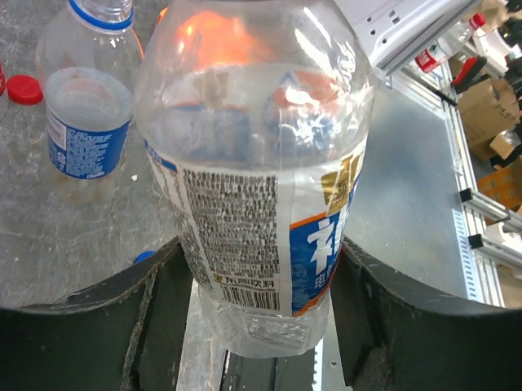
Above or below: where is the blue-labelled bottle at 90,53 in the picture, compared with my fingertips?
Above.
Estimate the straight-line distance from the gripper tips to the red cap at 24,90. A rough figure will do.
34 cm.
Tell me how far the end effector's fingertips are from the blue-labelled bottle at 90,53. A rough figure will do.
14 cm.
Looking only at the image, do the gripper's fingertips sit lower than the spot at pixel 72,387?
No.
